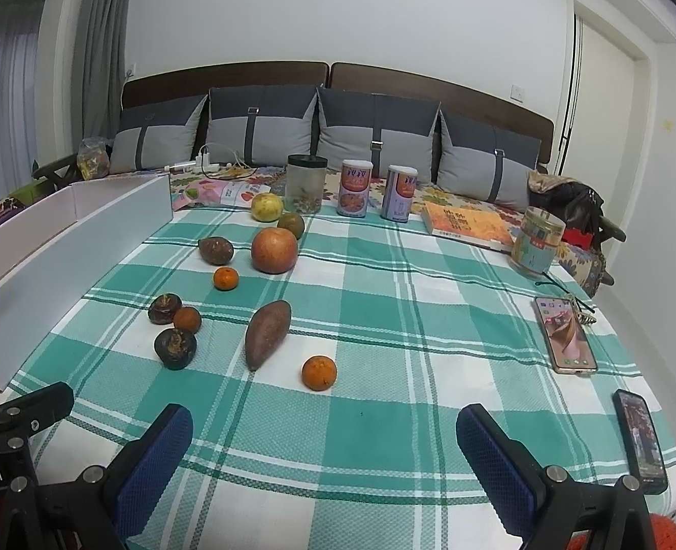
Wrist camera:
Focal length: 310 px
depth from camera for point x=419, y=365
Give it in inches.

around 12.4in

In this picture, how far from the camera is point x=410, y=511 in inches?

around 7.0in

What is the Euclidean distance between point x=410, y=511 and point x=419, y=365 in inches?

around 6.3in

